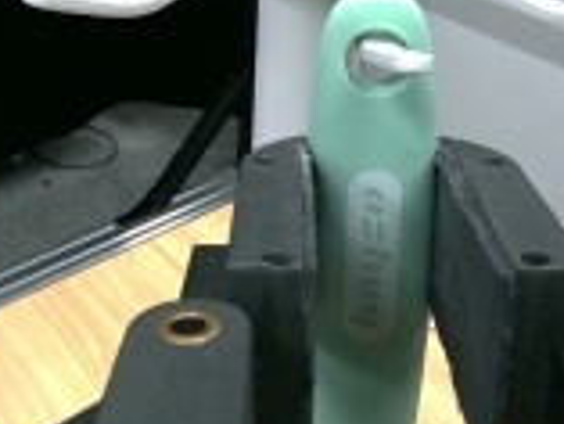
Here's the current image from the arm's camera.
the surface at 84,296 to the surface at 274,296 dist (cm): 59.2
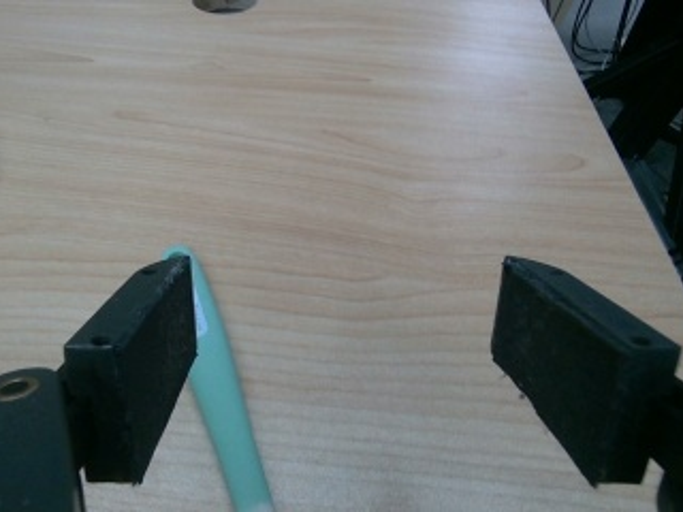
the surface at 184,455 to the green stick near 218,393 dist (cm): 2.1
